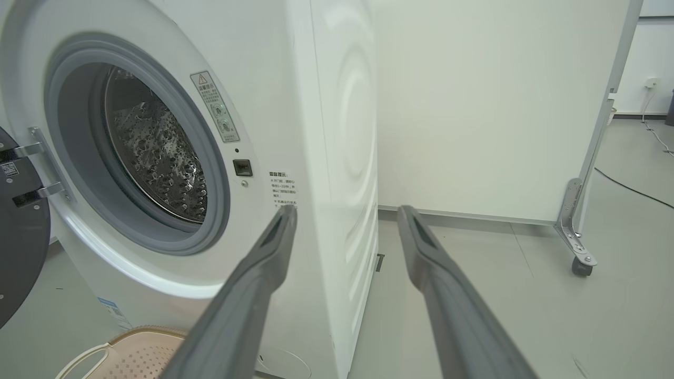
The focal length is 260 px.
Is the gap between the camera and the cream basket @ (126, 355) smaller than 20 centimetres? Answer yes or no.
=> no
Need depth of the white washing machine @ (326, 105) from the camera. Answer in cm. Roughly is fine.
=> About 30 centimetres from the camera.
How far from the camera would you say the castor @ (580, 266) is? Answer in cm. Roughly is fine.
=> It's roughly 68 centimetres from the lens.
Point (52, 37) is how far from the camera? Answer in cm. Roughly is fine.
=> Roughly 30 centimetres from the viewpoint.
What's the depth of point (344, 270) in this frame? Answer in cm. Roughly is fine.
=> That's 43 centimetres.
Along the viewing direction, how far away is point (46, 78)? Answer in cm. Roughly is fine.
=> 34 centimetres from the camera.
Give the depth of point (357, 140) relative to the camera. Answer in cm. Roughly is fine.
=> It's about 46 centimetres away.
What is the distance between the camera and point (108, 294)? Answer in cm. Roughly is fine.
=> Approximately 55 centimetres.
